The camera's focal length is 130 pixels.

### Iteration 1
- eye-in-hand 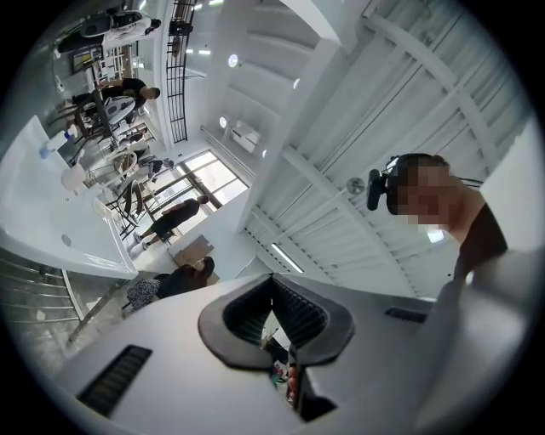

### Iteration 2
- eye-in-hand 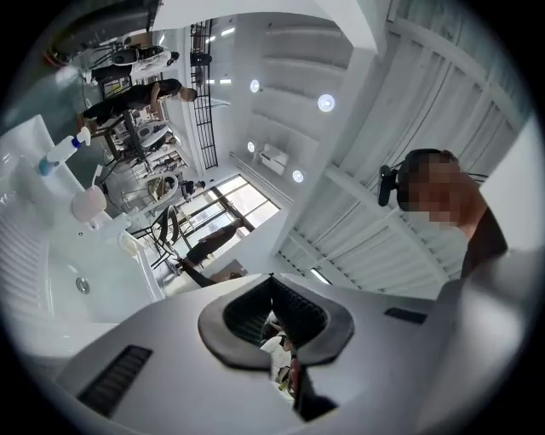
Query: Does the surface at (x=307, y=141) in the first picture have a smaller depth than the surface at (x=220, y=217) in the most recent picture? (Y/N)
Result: Y.
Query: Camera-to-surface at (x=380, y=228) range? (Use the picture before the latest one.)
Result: About 1.64 metres.

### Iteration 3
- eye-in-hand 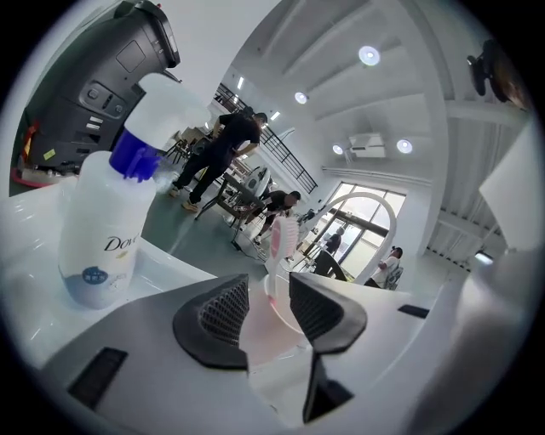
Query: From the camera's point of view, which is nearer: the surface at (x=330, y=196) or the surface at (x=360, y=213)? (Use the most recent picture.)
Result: The surface at (x=360, y=213).
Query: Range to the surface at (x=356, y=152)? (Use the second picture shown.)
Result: About 1.31 metres.
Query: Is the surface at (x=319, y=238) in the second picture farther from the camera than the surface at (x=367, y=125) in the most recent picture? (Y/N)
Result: N.
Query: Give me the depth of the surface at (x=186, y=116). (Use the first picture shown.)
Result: About 4.50 metres.
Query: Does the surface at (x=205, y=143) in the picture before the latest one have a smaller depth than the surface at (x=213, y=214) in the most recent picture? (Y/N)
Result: N.
